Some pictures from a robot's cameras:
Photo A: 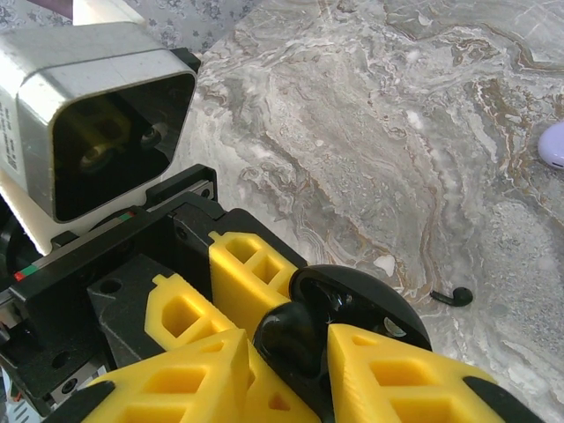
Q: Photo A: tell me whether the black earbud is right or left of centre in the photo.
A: right
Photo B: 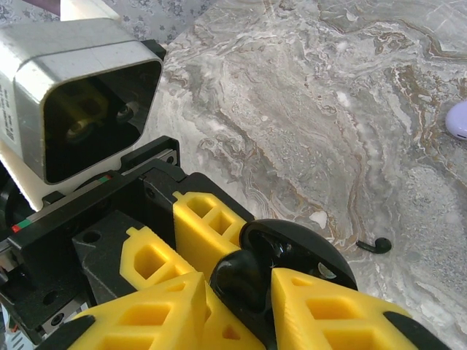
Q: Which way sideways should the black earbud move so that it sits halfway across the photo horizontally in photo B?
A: left
